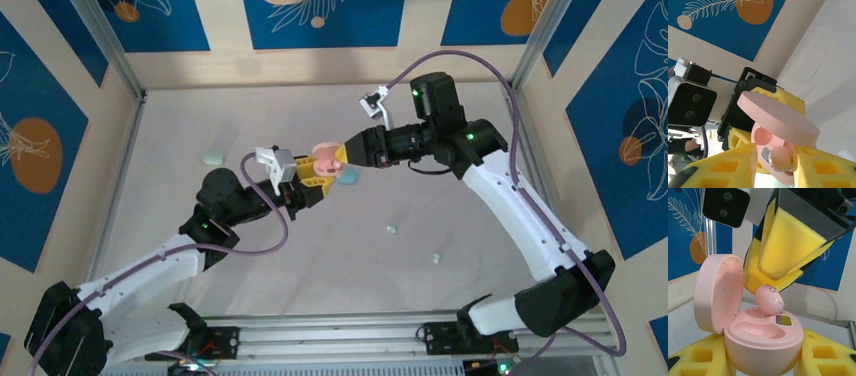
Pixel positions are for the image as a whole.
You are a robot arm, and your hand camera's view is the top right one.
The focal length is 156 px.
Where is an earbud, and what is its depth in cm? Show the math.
Pixel: (781, 160)
Edge pixels: (769, 159), (791, 159)
Apparent span = 791 − 769 = 22 px
True span ≈ 1.3 cm
Depth = focal length × true span / apparent span = 156 × 1.3 / 22 = 9.2 cm
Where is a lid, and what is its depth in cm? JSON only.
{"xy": [778, 114], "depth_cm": 8.7}
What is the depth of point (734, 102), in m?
0.175
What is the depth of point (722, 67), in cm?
70.5
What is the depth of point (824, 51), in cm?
55.4
